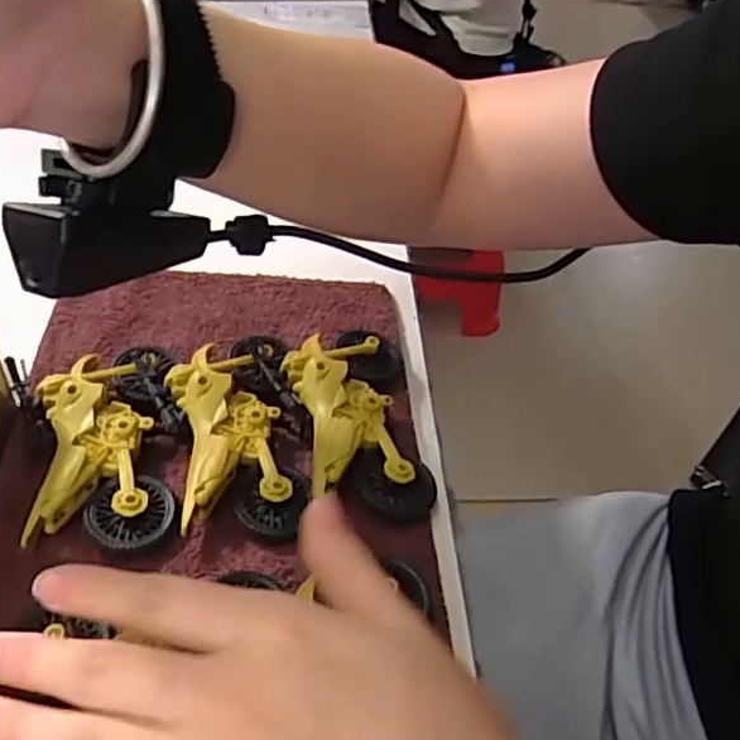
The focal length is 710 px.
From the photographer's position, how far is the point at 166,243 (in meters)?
0.267

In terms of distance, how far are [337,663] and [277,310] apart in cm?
27.1

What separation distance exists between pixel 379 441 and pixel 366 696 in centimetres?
16.9

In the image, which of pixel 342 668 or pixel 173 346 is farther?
pixel 173 346

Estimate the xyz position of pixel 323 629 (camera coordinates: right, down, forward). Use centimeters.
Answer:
(-1.2, 6.8, 17.9)

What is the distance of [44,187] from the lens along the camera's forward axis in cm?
24.9

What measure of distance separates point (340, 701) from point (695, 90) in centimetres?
25.1

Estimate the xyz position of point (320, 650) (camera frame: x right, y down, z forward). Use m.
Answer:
(-0.013, 0.071, 0.173)

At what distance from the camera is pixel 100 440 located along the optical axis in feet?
1.025

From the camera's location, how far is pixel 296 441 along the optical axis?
347 mm

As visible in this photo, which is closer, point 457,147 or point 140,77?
point 140,77

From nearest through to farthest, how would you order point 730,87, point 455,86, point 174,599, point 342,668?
point 342,668, point 174,599, point 730,87, point 455,86

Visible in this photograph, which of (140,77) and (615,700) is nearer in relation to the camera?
(140,77)

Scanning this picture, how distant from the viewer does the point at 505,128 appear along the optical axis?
322 millimetres

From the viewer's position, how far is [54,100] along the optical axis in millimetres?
200

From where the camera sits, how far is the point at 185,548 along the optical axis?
29.4 cm

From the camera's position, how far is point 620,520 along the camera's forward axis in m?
0.485

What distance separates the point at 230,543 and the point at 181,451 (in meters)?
0.060

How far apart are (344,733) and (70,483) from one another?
0.182m

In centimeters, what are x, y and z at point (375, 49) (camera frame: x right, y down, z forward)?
(0.2, -13.9, 31.9)

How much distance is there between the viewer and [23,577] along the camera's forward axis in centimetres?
26.9

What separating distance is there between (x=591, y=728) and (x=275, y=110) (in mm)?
357

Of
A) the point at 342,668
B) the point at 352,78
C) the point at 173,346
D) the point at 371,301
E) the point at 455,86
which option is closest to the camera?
the point at 342,668
